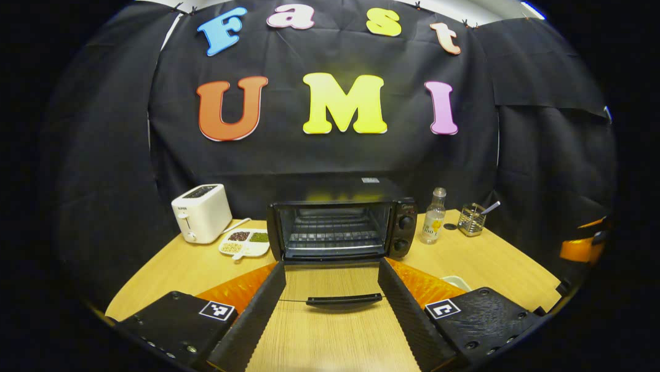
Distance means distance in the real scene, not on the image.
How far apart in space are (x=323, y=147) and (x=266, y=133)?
221 mm

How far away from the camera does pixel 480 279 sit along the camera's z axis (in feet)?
1.012

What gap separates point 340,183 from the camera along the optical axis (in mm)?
511

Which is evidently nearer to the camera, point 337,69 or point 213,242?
point 213,242

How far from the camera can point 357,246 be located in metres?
0.448

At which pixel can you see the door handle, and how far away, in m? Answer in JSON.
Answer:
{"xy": [345, 300], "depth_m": 0.287}

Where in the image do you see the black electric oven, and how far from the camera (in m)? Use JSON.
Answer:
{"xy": [335, 228], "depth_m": 0.526}

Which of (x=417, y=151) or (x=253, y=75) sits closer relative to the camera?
(x=253, y=75)

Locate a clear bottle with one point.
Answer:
(432, 224)

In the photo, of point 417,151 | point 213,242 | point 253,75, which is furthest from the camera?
point 417,151

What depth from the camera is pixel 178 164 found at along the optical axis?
0.621 m

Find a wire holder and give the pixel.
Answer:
(471, 219)

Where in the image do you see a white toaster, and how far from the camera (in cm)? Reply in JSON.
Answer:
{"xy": [201, 212], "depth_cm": 44.9}

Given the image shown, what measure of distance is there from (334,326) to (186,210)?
1.538 feet

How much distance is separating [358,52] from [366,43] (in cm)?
7.3

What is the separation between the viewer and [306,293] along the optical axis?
34.3 centimetres

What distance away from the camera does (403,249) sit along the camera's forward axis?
0.402m

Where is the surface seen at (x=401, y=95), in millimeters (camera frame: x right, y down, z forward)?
(297, -428, 701)

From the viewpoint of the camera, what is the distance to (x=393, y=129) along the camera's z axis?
0.724 metres

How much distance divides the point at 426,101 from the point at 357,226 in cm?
66.5

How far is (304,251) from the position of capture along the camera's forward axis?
0.433 meters

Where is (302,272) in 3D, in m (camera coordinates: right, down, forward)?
(-0.063, 0.225, 0.408)
